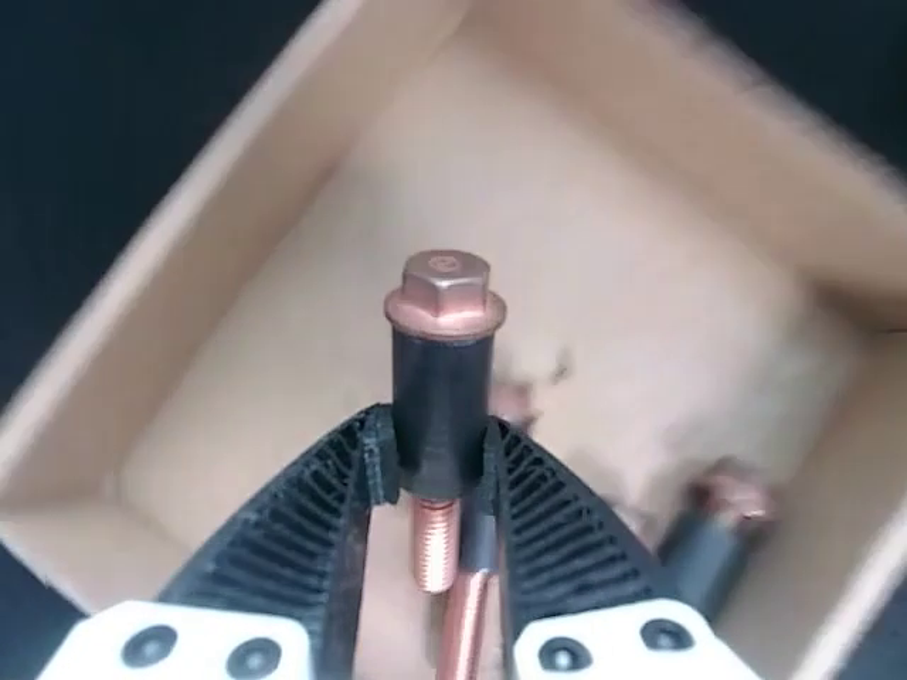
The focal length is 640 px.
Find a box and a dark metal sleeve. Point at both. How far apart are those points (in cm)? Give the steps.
Box: pixel (690, 241), depth ≈ 16.5 cm
Dark metal sleeve: pixel (442, 378), depth ≈ 11.5 cm
Offset in the image plane ≈ 7.1 cm
Depth offset = 16.5 - 11.5 = 5.0 cm
Total distance = √(offset in the image plane² + depth offset²) = √(7.1² + 5.0²) = 8.7 cm
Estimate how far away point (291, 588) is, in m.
0.09
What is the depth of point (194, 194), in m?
0.13
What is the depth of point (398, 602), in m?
0.17
